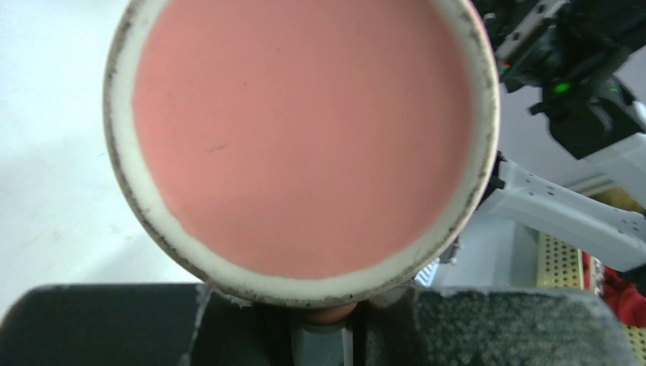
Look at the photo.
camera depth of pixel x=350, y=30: 6.1 centimeters
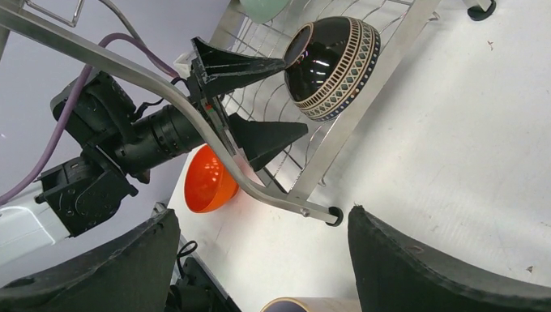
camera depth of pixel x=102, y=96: 32.6 centimeters
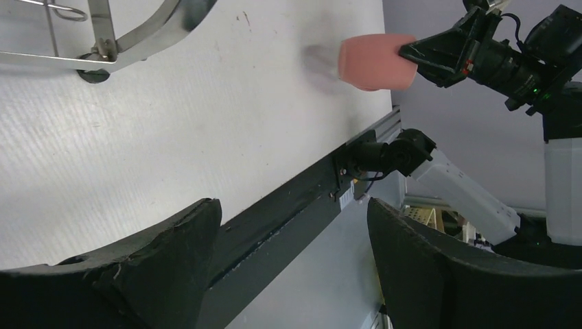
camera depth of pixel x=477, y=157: 78.1 centimeters
